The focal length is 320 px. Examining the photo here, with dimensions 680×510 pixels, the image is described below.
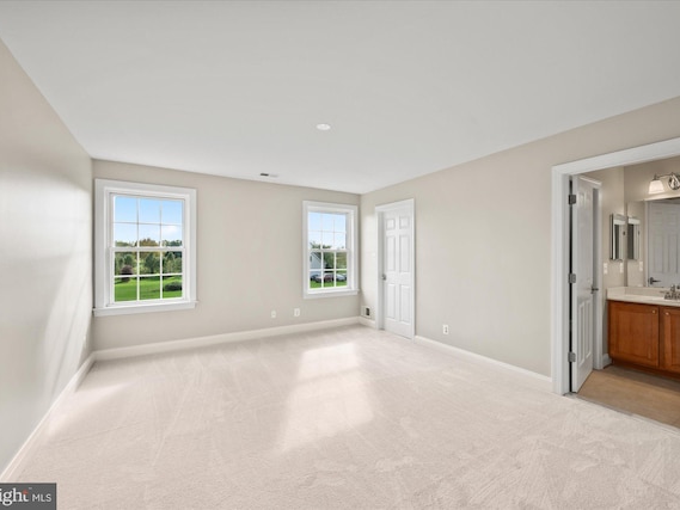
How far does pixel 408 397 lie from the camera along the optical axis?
306cm

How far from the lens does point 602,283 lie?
3753 millimetres

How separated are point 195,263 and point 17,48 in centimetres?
308

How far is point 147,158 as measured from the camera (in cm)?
416

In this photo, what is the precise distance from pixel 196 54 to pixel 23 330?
6.91 ft

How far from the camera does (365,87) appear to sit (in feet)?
7.69

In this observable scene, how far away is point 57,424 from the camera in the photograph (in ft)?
8.83

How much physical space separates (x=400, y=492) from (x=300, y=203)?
455 centimetres

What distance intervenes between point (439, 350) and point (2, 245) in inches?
172

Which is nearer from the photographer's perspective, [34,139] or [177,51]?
[177,51]

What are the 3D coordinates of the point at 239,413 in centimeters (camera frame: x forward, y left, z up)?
(282, 85, -135)

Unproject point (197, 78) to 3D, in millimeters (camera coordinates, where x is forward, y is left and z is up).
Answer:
(2276, 966, 1211)

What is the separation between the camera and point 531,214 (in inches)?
131

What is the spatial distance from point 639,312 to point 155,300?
605cm

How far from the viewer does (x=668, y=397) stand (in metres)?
2.95

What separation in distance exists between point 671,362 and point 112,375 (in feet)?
19.9

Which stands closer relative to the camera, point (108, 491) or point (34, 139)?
point (108, 491)

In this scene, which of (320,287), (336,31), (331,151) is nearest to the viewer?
(336,31)

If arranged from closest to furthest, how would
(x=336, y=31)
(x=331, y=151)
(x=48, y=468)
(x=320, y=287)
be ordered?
1. (x=336, y=31)
2. (x=48, y=468)
3. (x=331, y=151)
4. (x=320, y=287)

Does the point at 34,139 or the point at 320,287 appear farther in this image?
the point at 320,287

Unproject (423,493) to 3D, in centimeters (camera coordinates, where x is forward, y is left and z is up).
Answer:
(181, -48, -135)

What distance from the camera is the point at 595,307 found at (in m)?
3.68

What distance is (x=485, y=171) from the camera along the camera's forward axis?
12.5 ft
